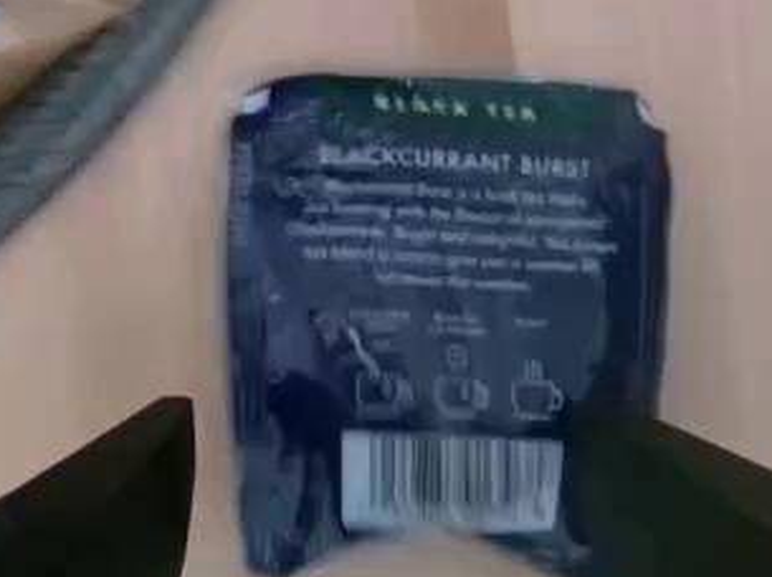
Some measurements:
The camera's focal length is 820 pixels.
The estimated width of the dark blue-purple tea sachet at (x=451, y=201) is 0.062 meters.
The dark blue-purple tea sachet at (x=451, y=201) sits 0.116 meters from the camera.
